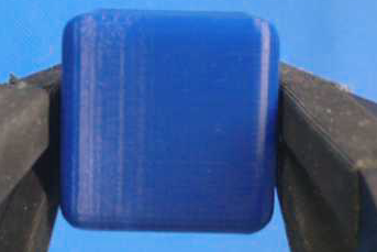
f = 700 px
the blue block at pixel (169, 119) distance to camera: 12.6 centimetres
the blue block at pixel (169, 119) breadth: 4.0 centimetres
